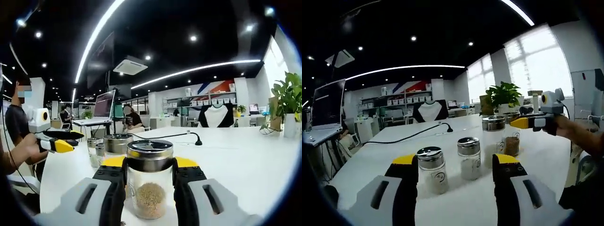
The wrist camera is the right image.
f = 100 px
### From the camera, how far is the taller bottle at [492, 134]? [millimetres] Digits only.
196

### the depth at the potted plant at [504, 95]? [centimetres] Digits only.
90.8

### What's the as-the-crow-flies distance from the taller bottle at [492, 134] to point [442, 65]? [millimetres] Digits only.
3996

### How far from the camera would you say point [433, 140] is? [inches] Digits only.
18.4

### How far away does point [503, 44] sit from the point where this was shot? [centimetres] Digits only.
225.6

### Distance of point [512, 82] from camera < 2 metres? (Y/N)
N

